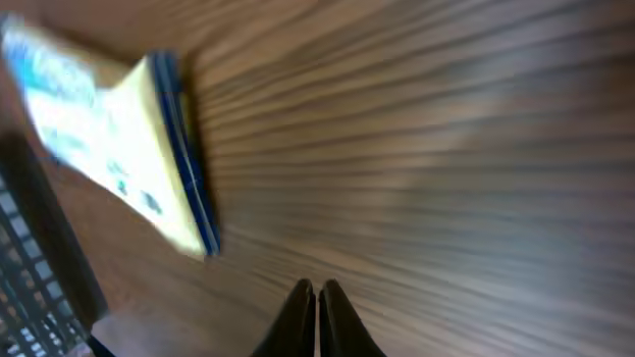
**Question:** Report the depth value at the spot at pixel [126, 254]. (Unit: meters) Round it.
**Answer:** 0.38 m.

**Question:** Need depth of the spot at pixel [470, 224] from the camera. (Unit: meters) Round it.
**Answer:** 0.12 m.

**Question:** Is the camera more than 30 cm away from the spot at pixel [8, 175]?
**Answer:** Yes.

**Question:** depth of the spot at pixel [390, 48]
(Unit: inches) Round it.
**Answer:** 5 in.

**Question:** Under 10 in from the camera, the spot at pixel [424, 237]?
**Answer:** Yes.

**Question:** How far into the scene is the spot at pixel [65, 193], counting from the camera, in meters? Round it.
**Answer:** 0.44 m.

